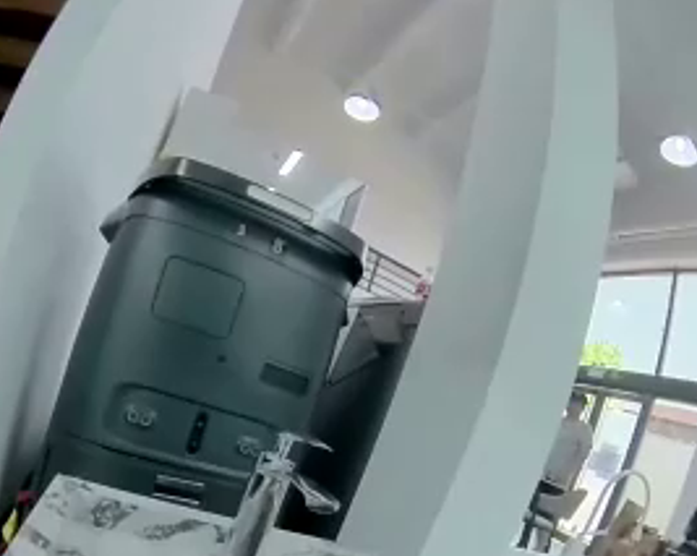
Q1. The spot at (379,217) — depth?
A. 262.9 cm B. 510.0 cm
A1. B.

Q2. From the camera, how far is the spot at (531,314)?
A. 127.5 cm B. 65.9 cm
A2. B.

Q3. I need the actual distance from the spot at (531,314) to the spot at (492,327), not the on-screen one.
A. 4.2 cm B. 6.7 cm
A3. B.

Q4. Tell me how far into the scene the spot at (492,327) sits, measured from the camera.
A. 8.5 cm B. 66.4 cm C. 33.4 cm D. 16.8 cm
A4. B.

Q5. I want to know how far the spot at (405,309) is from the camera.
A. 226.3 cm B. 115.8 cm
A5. B.

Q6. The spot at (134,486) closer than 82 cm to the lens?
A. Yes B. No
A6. A.

